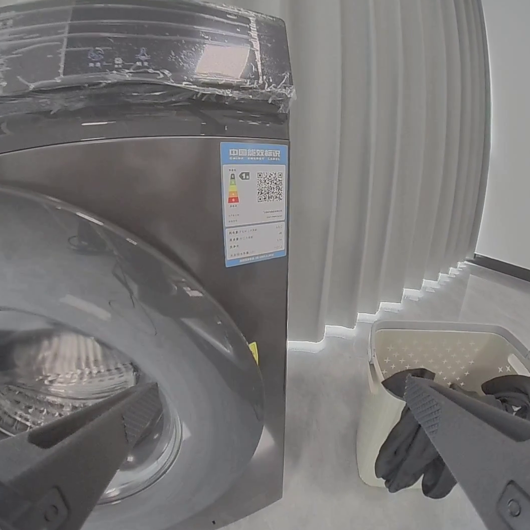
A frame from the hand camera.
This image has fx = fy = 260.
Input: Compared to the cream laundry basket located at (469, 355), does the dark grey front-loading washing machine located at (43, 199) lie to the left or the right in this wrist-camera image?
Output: left
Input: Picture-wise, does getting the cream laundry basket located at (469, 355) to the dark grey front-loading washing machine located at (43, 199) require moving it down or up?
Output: up
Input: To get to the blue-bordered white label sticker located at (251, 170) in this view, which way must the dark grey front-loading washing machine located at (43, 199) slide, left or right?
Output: right
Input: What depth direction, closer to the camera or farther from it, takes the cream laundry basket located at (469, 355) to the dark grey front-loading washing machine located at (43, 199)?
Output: closer
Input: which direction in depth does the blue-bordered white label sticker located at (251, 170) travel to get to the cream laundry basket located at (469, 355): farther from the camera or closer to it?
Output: farther
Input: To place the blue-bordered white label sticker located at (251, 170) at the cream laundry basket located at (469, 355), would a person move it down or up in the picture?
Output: down
